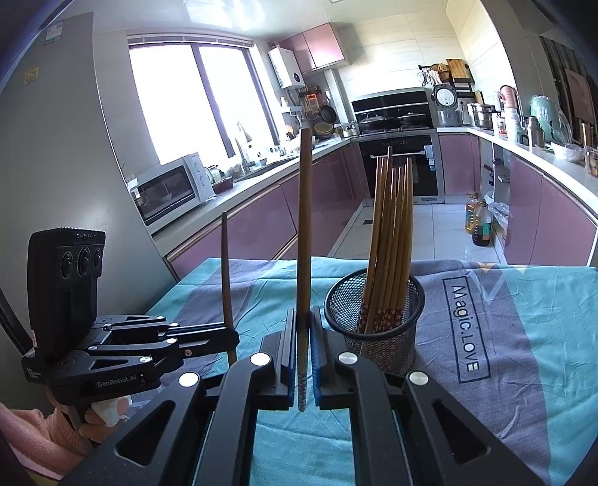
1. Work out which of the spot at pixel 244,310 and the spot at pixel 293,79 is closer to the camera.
spot at pixel 244,310
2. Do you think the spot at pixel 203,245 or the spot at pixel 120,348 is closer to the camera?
spot at pixel 120,348
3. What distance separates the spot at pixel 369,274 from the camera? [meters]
0.213
